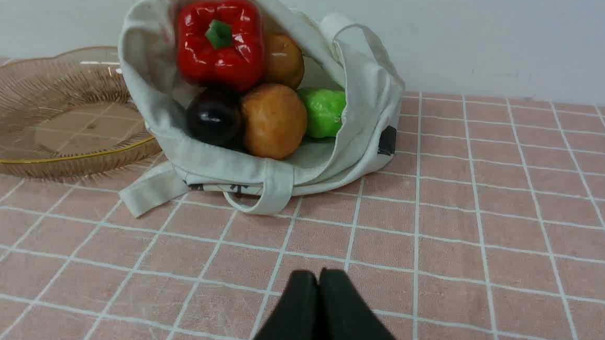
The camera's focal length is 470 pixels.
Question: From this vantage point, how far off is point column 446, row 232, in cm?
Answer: 35.8 centimetres.

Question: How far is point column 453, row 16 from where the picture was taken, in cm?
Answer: 50.1 centimetres.

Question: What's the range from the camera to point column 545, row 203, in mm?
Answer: 391 millimetres.

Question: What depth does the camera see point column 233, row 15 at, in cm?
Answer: 38.3 centimetres.

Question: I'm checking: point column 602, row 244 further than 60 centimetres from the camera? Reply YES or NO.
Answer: NO.

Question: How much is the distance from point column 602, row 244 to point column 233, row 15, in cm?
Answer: 33.0 centimetres.

